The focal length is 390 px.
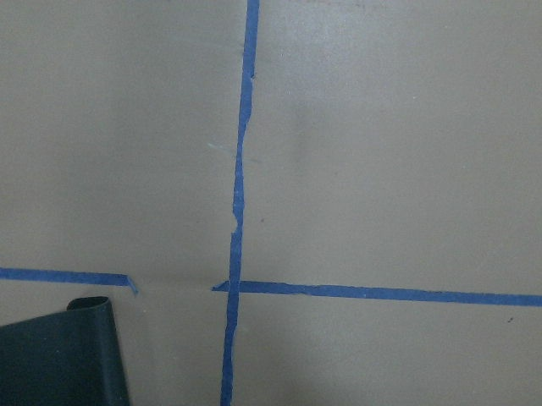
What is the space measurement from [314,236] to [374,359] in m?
0.12

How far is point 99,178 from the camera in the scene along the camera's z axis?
1.072 feet

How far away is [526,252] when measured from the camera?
0.34 m

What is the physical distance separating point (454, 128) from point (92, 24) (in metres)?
0.32

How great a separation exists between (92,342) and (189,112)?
0.670 ft

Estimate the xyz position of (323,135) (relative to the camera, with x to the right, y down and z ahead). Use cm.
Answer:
(4.4, -5.6, 33.1)

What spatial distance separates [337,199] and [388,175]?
48 millimetres

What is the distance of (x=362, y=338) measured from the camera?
339 mm

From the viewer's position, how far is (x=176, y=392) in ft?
1.10

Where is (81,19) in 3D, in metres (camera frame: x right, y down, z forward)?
(-0.157, -0.150, 0.322)

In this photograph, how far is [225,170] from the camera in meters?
0.33

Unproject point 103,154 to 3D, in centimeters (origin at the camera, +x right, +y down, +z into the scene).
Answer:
(-14.0, -4.0, 32.6)

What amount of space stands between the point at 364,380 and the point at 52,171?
32.0 centimetres

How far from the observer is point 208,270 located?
0.33m

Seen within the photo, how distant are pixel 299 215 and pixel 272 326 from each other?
98 millimetres

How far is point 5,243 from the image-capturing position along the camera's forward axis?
32.6cm

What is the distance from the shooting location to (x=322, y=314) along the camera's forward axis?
33.7 centimetres

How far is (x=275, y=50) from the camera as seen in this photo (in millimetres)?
327
